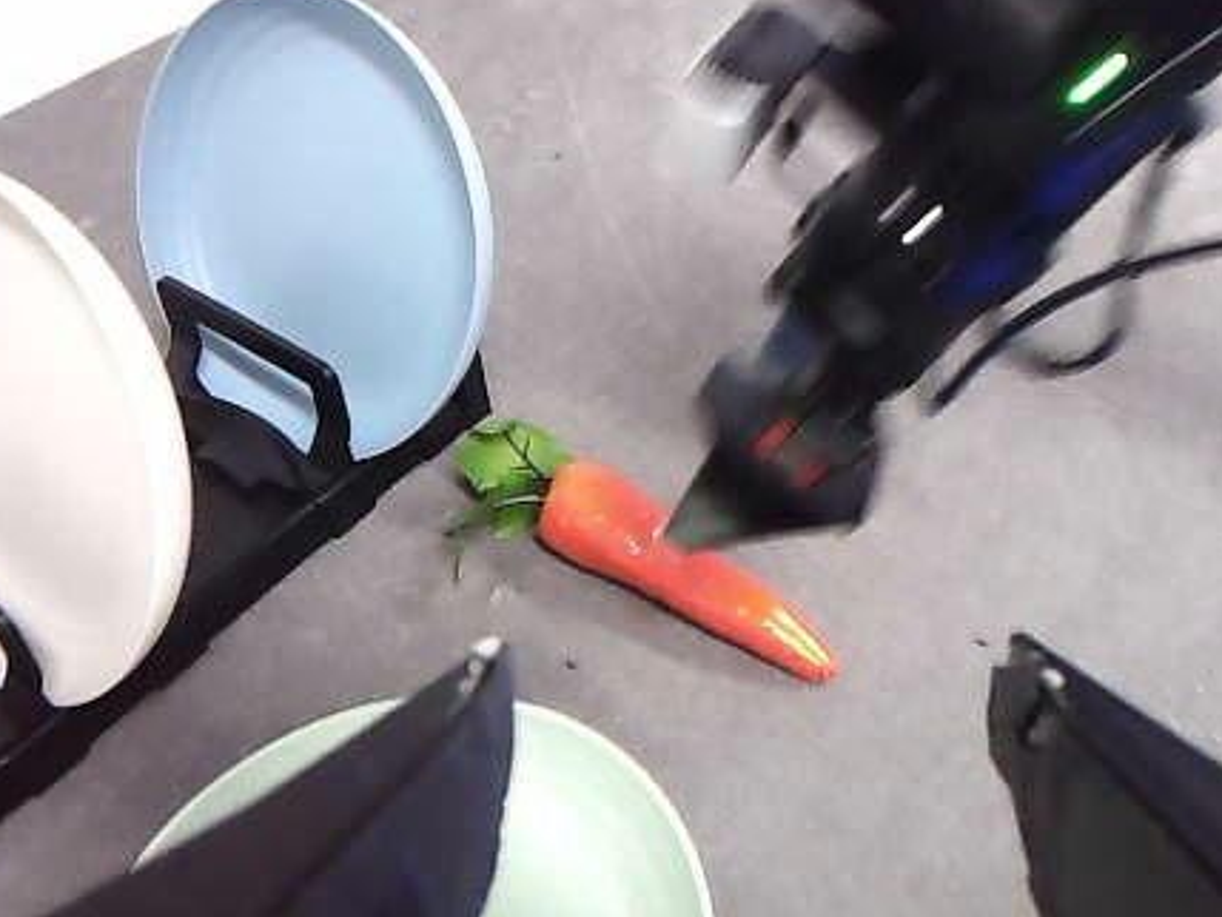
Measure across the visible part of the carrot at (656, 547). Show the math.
True size ≈ 15.1 cm
Edges: (463, 466), (791, 604)
Size in the image = √((791 − 463)² + (604 − 466)²) = 356 px
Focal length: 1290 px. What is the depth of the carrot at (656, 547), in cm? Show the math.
Depth = focal length × true size / size in the image = 1290 × 15.1 / 356 = 54.7 cm
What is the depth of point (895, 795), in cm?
48.7
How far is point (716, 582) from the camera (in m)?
0.52
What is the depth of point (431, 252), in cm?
54.3
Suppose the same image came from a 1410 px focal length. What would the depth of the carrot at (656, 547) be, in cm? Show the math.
Depth = focal length × true size / size in the image = 1410 × 15.1 / 356 = 59.8 cm
